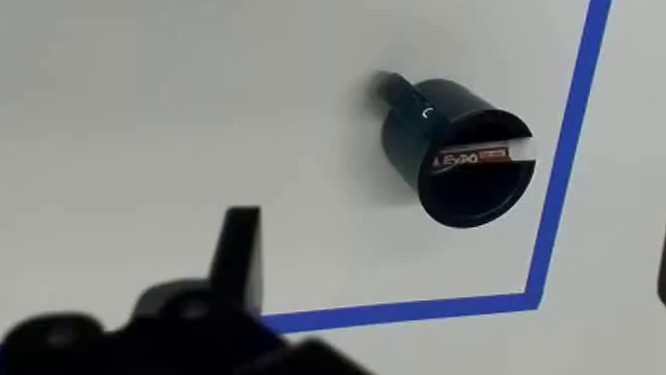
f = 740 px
The range from the camera to point (x=245, y=66) is 59.1 cm.
Of point (x=241, y=239) and point (x=134, y=155), the more remote from the camera is point (x=134, y=155).
Along the camera's viewing axis, point (x=605, y=324) is 85.4 cm out.
